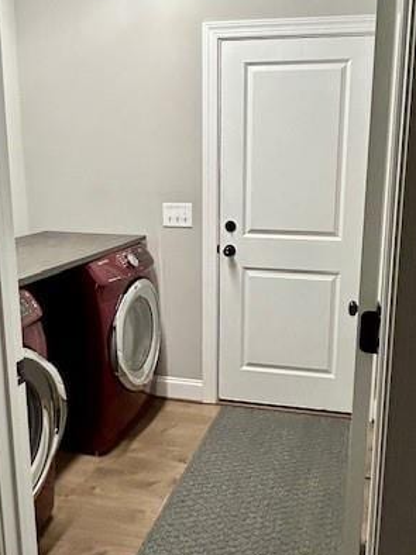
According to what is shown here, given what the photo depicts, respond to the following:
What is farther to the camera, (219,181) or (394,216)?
(219,181)

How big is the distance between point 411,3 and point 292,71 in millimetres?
2003

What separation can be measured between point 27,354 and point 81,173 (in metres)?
1.57

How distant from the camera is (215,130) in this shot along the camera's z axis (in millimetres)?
2696

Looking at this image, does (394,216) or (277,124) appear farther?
(277,124)

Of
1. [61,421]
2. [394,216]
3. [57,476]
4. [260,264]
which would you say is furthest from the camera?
[260,264]

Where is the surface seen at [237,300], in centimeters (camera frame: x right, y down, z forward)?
(17, 13, 288)

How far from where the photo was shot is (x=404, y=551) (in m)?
0.65

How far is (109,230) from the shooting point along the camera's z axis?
300 cm

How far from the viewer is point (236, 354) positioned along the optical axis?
116 inches

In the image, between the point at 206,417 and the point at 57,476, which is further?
the point at 206,417

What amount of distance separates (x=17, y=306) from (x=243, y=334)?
6.16 ft

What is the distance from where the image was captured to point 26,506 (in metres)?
1.22

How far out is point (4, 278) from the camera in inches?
43.7

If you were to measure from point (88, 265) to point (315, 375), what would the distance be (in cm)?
142

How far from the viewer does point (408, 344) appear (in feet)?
1.99

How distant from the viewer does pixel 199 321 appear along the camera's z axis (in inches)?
117

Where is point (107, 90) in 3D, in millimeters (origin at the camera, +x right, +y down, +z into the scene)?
(-562, -1056, 2829)

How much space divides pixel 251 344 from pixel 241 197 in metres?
0.85

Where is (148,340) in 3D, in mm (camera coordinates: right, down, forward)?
(-337, 359, 2891)

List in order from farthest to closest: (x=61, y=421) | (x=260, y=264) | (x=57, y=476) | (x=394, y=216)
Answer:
(x=260, y=264), (x=57, y=476), (x=61, y=421), (x=394, y=216)

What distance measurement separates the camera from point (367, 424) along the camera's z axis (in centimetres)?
105

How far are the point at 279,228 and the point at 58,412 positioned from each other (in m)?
1.50
